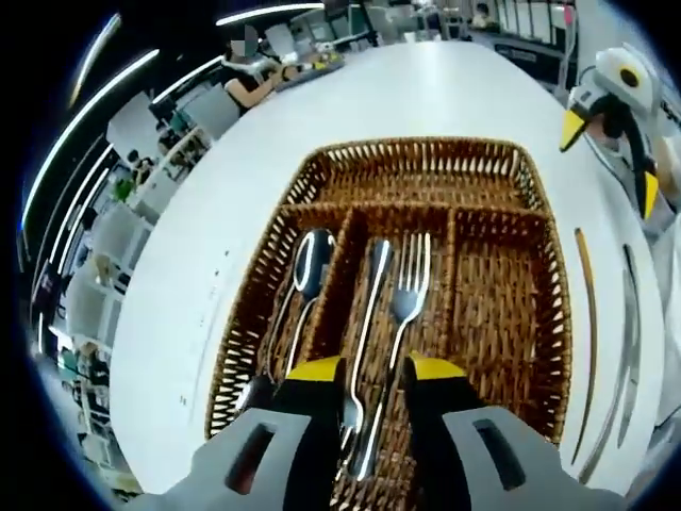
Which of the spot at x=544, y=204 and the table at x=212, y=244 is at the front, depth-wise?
spot at x=544, y=204
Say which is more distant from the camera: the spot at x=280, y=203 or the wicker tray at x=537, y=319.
spot at x=280, y=203
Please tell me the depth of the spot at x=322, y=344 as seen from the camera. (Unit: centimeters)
15.0
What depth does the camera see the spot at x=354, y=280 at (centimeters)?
19.3
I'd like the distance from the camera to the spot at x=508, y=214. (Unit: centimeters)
14.3
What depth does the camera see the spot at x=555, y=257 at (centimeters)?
11.4
